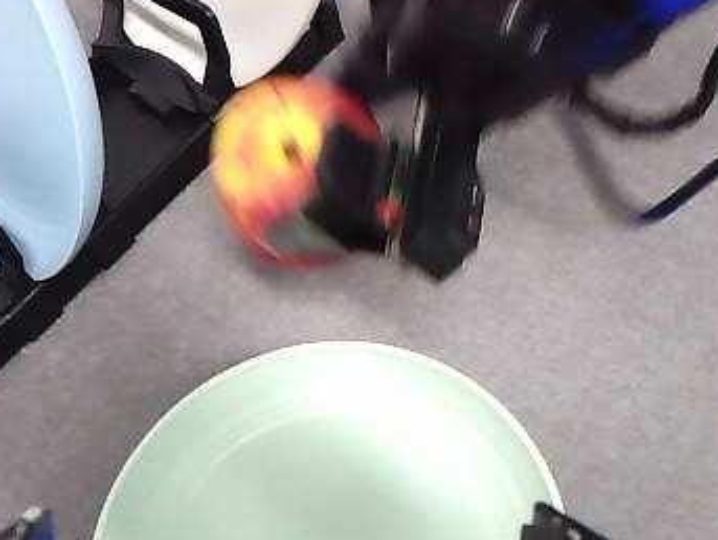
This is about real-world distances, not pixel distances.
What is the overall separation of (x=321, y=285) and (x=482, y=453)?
13.0 cm

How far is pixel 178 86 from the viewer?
55.9cm

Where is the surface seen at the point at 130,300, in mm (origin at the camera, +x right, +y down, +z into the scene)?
(-123, 16, 505)

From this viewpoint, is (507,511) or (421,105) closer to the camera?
(421,105)

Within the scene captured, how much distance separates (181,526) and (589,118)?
29.9 cm

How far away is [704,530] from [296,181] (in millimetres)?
218

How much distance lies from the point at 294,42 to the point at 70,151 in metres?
0.148

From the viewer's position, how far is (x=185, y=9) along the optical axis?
0.514 m

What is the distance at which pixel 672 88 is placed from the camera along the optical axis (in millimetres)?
523

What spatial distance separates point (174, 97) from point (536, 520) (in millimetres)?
463

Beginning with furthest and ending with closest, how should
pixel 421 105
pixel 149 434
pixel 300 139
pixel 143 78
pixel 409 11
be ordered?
1. pixel 143 78
2. pixel 149 434
3. pixel 300 139
4. pixel 421 105
5. pixel 409 11

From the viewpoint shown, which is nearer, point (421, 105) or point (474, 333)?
point (421, 105)

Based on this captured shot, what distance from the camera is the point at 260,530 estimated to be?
16.40 inches

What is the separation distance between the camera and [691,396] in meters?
0.424

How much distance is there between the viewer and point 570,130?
0.519 meters

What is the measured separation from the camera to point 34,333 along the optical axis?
499mm

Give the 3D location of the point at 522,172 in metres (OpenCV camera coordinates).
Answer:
(0.085, -0.050, 0.509)

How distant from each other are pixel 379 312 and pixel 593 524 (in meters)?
0.144

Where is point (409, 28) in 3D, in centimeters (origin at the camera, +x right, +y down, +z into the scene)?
(1.5, -7.1, 29.1)

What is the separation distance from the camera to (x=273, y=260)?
50.4 cm

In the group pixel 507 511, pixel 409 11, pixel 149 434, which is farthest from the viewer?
pixel 149 434

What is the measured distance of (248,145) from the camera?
1.194ft

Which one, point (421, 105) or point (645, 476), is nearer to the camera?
point (421, 105)
